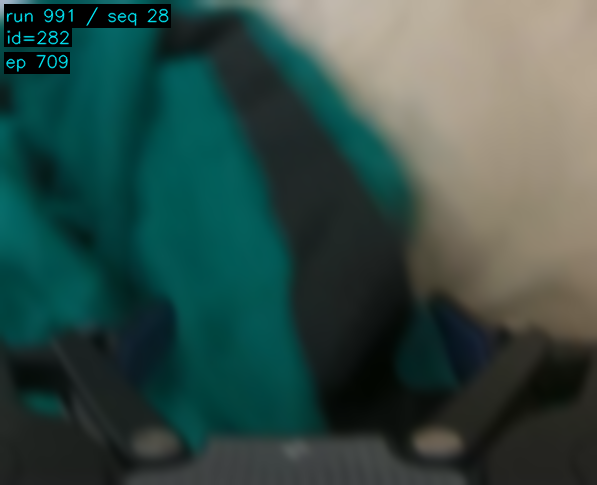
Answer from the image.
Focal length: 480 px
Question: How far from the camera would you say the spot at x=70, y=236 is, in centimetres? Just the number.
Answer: 25.0

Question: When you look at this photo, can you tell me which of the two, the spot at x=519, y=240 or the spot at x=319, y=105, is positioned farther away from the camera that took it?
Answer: spot at x=319, y=105

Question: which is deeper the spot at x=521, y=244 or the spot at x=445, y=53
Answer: spot at x=445, y=53

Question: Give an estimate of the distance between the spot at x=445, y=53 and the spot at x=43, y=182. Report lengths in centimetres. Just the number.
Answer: 24.5

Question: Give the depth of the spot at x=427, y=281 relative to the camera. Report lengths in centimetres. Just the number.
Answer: 15.7

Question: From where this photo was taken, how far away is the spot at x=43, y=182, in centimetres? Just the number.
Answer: 27.3

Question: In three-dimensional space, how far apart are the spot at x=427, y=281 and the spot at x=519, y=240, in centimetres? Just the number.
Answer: 3.4

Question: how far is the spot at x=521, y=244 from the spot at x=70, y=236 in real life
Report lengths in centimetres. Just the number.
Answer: 22.7

